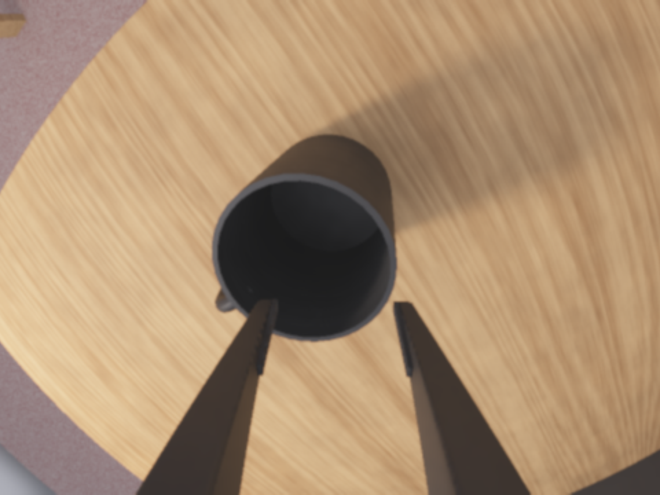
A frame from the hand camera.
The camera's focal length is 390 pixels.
<question>Measure the straight-line distance from the surface at column 583, row 47 to the mug at pixel column 311, row 241.</question>
<answer>24.5 centimetres.</answer>
<question>Measure the straight-line distance from the surface at column 596, row 79 to the surface at column 549, row 279.</question>
<answer>16.2 centimetres.</answer>
<question>Measure the straight-line distance from the surface at column 601, row 472 to the surface at column 629, row 36.</question>
<answer>54.2 centimetres.</answer>
<question>Measure the straight-line distance from the surface at column 321, row 14 to the surface at column 554, row 420.</question>
<answer>44.4 centimetres.</answer>
<question>Is the surface at column 549, row 279 or is the surface at column 601, row 472 the farther one from the camera?</question>
<answer>The surface at column 601, row 472.</answer>
<question>what depth is the surface at column 321, row 14 at</question>
<answer>22.4 centimetres.</answer>
<question>Depth reading at the mug at pixel column 311, row 241?</question>
<answer>29.0 centimetres.</answer>
